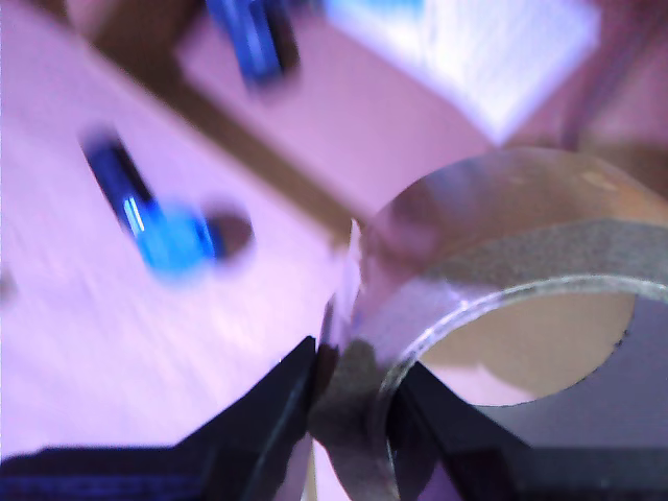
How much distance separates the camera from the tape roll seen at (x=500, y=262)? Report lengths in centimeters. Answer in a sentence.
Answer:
I'd say 9.2 centimetres.
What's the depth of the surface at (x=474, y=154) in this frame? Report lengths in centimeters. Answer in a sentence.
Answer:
Its depth is about 26.9 centimetres.
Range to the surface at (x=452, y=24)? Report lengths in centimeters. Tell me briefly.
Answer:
27.0 centimetres.
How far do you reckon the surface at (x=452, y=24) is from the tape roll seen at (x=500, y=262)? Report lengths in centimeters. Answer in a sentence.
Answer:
It comes to 22.3 centimetres.
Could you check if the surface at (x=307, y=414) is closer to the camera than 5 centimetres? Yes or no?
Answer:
no
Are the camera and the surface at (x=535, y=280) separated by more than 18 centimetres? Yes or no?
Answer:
no
